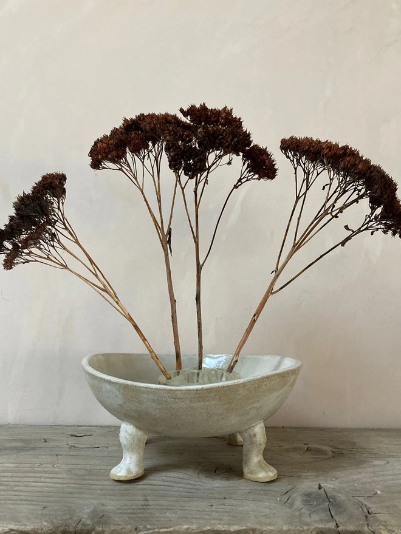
Q: Give me the depth of the footed bowl leg at (130, 453). A rough figure will do.
A: 0.60 meters
Q: Estimate the true distance between the dried flower stem at (158, 227) and the footed bowl leg at (130, 453). A rough figure will do.
A: 0.22 meters
Q: delta depth the dried flower stem at (158, 227) vs the bowl rim at (188, 387)? A rough figure will do.
A: 0.11 meters
